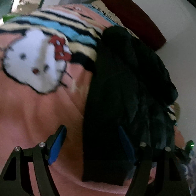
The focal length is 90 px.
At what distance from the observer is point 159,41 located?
1.280 meters

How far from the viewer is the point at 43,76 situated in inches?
4.97

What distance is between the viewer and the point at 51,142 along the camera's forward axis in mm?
74

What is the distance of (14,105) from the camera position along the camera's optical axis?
0.088 metres

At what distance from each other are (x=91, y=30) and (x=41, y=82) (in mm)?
290

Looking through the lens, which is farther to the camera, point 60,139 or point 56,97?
point 56,97

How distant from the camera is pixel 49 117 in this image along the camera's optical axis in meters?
0.110

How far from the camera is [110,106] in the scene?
0.473 feet

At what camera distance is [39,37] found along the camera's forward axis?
13.3cm

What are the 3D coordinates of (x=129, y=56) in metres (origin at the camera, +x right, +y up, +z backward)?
(0.092, 0.119, -0.237)

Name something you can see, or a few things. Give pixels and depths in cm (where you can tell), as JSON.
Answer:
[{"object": "dark red headboard", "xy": [136, 19]}, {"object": "pink blanket", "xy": [18, 114], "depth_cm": 8.8}, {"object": "large black garment", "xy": [124, 93], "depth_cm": 17.1}]

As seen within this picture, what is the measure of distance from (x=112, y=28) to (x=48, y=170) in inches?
15.30

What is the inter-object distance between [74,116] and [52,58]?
4.43 inches

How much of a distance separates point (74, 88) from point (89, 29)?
0.924 ft

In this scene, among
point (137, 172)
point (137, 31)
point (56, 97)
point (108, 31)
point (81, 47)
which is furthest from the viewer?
point (137, 31)

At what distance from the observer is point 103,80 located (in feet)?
0.544

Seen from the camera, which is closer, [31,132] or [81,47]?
[31,132]

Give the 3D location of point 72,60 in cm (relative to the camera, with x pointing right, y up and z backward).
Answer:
(-4.8, 7.2, -16.4)
